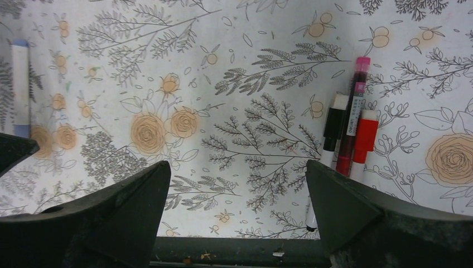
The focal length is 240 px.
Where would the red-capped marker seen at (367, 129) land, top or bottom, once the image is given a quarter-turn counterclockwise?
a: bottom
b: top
b

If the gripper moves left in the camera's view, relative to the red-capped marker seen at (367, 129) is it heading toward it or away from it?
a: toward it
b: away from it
b

